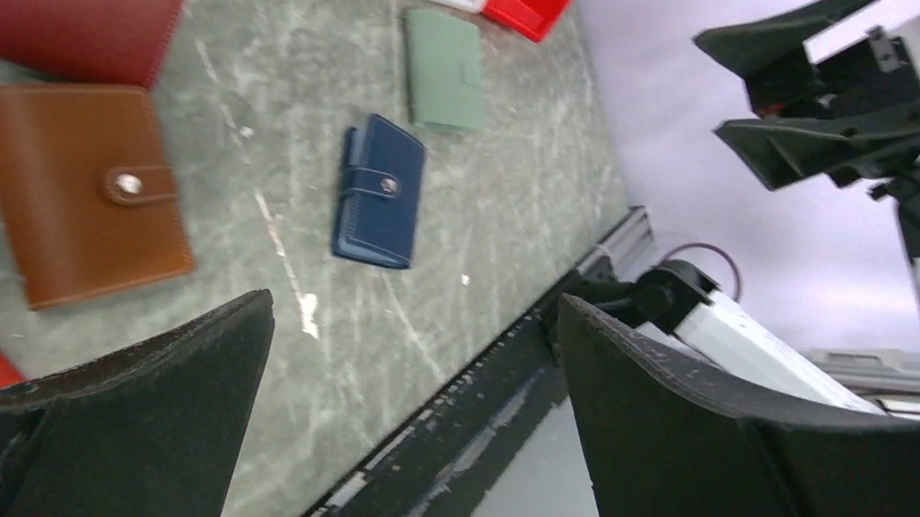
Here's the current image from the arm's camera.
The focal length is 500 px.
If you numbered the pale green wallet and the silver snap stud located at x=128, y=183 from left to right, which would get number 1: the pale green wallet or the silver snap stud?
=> the silver snap stud
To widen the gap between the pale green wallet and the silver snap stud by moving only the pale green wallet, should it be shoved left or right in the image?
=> right
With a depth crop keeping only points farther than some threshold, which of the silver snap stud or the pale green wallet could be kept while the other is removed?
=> the pale green wallet
